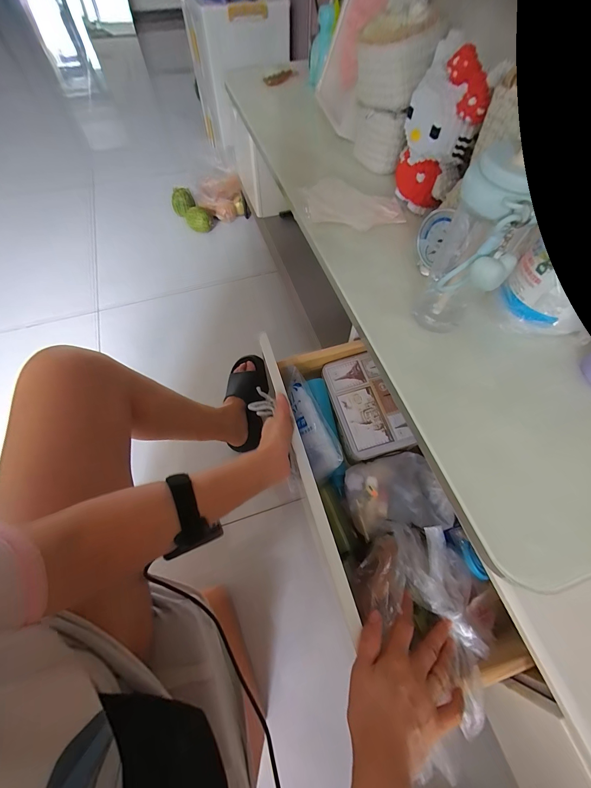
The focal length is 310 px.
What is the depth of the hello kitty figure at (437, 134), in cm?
51.0
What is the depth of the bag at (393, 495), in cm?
48.1
